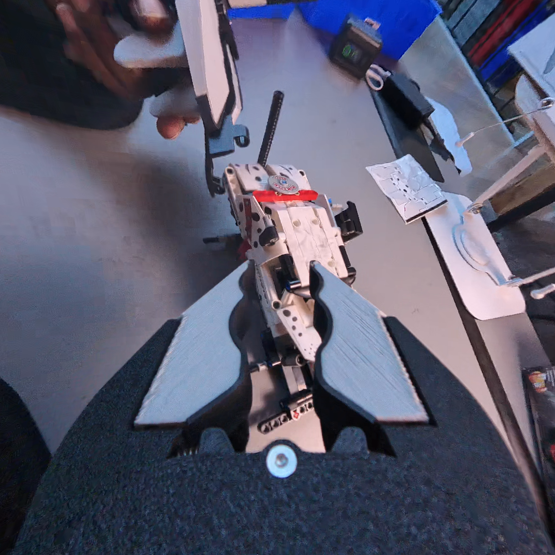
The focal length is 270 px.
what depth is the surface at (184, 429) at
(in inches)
It's 2.4 inches away.

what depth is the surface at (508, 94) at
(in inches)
It's 146.4 inches away.

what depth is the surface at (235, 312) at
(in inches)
It's 3.8 inches away.

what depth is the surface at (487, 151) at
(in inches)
It's 107.1 inches away.

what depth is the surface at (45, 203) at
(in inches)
It's 8.2 inches away.

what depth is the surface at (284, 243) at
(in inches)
It's 6.8 inches away.

